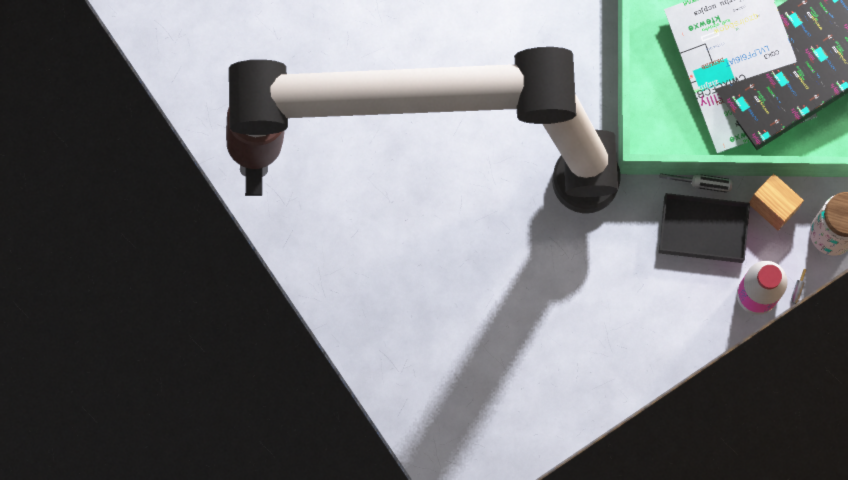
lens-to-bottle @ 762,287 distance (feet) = 10.9
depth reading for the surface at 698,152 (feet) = 11.4
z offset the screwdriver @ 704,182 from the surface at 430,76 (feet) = 1.5
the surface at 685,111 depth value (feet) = 11.4
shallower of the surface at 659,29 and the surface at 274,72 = surface at 274,72
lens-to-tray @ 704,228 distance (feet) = 11.3
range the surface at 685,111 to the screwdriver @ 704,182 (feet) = 0.3
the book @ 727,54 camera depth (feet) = 11.3
